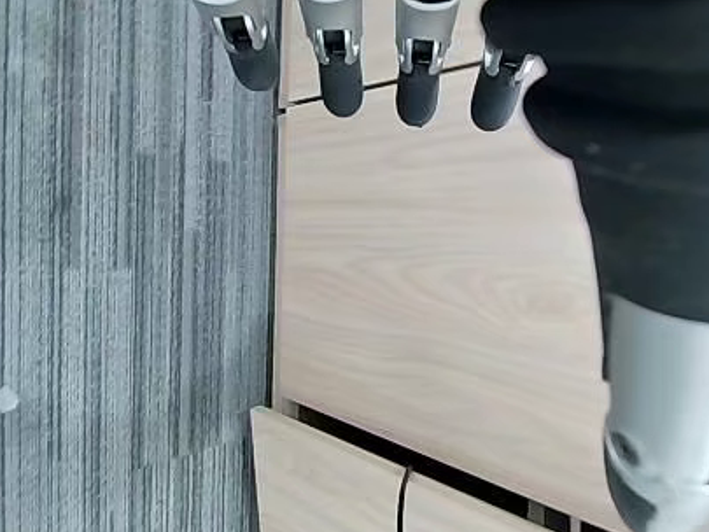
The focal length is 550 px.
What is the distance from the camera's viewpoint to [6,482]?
624 mm

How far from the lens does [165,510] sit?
0.752m

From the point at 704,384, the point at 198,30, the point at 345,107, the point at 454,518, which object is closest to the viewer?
the point at 704,384

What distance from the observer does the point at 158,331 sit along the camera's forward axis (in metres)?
0.724

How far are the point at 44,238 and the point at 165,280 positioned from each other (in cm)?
14.7

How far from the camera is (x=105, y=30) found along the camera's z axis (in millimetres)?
649

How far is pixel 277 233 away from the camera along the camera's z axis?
0.826m

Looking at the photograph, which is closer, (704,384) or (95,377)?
(704,384)

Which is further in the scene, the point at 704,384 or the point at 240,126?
the point at 240,126

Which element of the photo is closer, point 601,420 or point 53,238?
point 601,420

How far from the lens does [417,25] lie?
146mm

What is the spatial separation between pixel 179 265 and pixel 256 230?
4.86 inches

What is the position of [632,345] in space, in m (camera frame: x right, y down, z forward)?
(0.036, 0.010, 0.071)

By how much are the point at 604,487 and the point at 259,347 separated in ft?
1.658

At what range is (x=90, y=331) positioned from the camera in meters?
0.670

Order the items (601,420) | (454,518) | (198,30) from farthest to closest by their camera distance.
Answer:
(198,30), (454,518), (601,420)

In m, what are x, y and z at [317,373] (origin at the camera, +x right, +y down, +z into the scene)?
(-0.052, 0.152, 0.781)

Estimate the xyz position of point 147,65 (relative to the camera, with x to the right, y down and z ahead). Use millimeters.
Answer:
(-255, -249, 684)

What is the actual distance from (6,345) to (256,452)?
0.376 metres

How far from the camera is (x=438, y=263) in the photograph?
0.603 m

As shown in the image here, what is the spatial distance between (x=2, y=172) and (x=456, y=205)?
0.482m

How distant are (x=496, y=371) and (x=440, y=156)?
0.774ft

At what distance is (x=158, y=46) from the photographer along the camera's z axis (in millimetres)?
690
